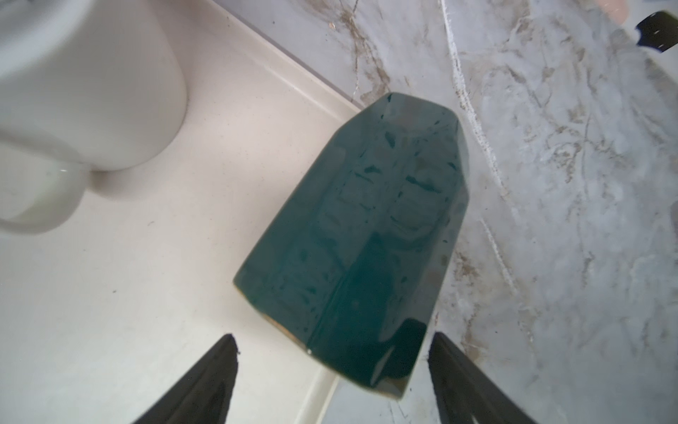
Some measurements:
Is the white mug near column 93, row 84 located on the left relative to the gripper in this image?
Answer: Yes.
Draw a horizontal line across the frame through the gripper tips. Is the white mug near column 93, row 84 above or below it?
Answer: Above.
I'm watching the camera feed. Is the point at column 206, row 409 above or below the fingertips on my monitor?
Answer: Below.
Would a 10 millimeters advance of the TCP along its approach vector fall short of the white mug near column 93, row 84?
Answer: Yes.
